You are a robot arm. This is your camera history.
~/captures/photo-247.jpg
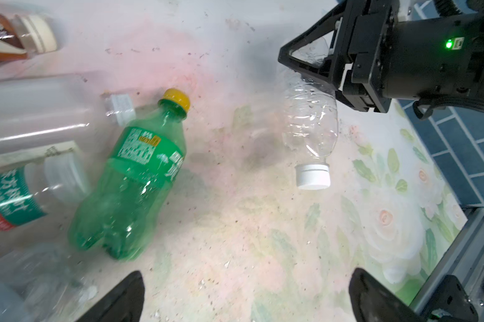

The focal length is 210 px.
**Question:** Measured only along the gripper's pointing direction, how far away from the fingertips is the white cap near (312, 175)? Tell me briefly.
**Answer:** The white cap near (312, 175) is 108 millimeters ahead.

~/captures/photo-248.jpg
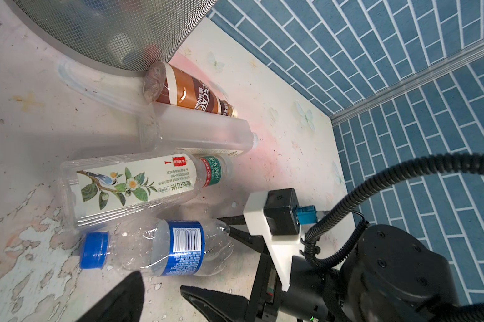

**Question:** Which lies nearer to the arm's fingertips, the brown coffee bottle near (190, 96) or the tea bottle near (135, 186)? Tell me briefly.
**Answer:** It's the tea bottle that's closer.

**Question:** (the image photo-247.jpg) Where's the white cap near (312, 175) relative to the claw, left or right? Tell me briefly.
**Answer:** Hmm, right.

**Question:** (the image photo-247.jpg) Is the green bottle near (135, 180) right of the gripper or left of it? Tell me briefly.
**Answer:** The answer is left.

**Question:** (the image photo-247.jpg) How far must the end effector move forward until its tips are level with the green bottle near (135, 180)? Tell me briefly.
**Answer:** About 89 millimeters along the axis.

